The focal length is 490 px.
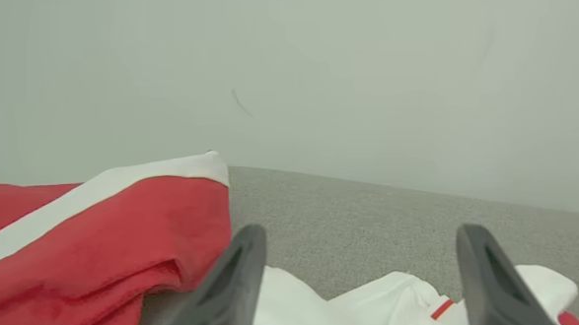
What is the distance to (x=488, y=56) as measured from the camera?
20.97 inches

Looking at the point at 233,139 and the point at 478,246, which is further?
the point at 233,139

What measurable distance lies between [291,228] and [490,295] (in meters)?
0.294

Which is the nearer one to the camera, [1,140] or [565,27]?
[565,27]

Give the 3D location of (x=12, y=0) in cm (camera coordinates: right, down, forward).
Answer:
(-35.3, -20.8, 67.0)

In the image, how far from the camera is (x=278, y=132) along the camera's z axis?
634mm

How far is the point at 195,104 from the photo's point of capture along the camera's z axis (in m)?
0.653

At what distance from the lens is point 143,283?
0.254 meters

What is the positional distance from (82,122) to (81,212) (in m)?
0.467

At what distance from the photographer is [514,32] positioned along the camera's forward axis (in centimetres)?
51.7

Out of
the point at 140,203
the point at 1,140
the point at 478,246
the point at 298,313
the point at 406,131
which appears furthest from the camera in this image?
the point at 1,140

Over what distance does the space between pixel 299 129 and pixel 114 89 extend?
0.253 metres

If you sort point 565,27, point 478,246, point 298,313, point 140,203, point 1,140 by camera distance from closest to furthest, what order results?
point 478,246, point 298,313, point 140,203, point 565,27, point 1,140

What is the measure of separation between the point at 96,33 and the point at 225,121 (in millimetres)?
196

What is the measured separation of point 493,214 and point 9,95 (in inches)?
26.24

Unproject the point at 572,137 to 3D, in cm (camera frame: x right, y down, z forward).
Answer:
(33.5, -3.1, 53.5)

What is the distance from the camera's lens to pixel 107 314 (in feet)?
0.835

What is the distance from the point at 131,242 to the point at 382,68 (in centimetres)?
39.6

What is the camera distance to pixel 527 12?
50.6cm

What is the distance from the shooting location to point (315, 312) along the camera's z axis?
0.224 m

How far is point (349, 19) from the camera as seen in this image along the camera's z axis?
563 mm

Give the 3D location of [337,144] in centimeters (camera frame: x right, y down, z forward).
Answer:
(6.2, -2.3, 61.9)
